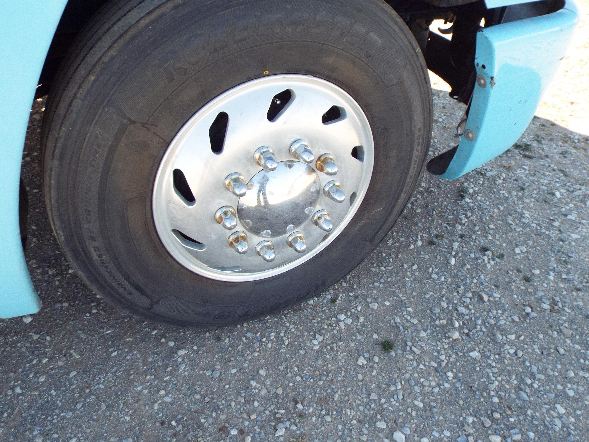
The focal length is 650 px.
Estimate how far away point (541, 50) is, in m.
1.679
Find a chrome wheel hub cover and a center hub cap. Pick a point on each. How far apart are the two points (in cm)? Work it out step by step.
Chrome wheel hub cover: at (264, 177), depth ~ 155.2 cm
Center hub cap: at (280, 199), depth ~ 160.1 cm
Gap across the image ~ 6.3 cm
Depth gap = 160.1 - 155.2 = 4.9 cm
Distance = sqrt(gap across the image**2 + depth gap**2) = sqrt(6.3**2 + 4.9**2) = 8.0 cm
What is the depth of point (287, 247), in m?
1.724
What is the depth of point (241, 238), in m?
1.626
